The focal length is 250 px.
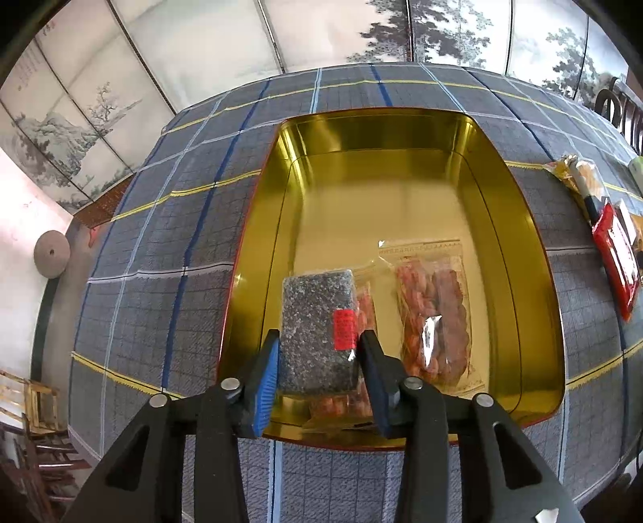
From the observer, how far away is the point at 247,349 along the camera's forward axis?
13.5 centimetres

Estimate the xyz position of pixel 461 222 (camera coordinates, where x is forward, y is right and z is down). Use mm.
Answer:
(169, 110, -40)

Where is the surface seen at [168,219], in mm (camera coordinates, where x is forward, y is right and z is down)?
(241, -174, -63)

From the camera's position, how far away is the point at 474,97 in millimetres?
254

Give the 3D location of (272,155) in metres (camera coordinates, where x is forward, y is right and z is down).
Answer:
(0.175, -0.037, -0.092)

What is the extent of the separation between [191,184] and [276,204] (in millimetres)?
156

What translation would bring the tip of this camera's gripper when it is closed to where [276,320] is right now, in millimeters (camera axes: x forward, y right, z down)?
(31, -29, -4)

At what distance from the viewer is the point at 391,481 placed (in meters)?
0.104

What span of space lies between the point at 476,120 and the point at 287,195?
0.872 ft

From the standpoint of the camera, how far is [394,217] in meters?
0.182

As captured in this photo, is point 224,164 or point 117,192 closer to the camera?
point 224,164

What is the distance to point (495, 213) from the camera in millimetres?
154

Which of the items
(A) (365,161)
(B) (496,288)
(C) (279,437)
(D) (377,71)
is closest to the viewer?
(C) (279,437)

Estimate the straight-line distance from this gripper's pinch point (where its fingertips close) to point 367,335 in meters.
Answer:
0.032

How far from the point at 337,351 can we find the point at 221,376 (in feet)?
0.193

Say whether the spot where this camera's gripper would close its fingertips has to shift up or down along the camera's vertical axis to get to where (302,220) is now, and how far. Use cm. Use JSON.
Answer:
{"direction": "up", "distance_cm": 7.8}

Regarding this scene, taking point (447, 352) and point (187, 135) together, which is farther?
point (187, 135)

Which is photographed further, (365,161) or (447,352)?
(365,161)

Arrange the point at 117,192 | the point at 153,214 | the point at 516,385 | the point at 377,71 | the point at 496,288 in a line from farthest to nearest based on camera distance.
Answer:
the point at 117,192 > the point at 377,71 > the point at 153,214 > the point at 496,288 > the point at 516,385

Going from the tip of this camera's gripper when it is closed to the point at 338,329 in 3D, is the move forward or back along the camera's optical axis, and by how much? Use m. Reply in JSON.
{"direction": "back", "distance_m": 0.024}

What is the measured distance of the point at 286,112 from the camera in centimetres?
29.4

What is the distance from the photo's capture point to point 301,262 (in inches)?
7.09

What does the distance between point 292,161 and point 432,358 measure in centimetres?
20.0

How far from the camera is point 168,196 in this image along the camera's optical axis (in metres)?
0.263

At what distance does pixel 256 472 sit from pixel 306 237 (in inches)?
6.86

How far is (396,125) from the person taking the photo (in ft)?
0.616

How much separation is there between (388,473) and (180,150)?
0.468 m
